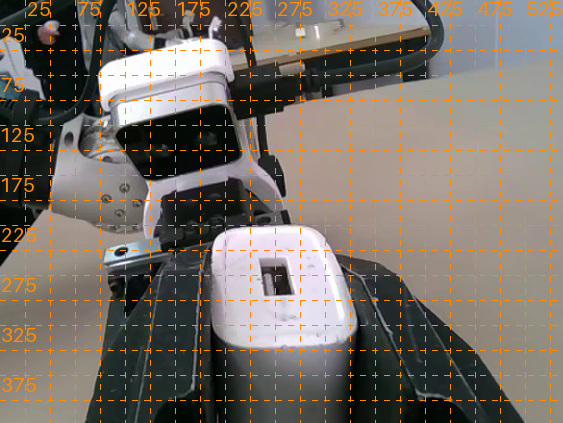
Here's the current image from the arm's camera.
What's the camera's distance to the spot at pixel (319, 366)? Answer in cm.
7.1 centimetres
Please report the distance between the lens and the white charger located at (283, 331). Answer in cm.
7.0 centimetres
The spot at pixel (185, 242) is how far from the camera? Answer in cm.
19.3 centimetres
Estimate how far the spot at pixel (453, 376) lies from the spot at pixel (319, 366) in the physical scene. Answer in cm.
1.8 centimetres
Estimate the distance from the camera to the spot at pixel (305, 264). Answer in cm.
8.1 centimetres
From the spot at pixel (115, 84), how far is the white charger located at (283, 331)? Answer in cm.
12.5 centimetres
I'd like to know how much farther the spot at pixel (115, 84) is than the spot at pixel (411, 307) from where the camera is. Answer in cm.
9.1 centimetres
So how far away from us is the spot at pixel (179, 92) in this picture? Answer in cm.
16.7 centimetres
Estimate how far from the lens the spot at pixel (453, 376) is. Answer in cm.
6.3 centimetres
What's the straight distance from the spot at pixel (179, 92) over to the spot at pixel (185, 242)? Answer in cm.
5.9 centimetres
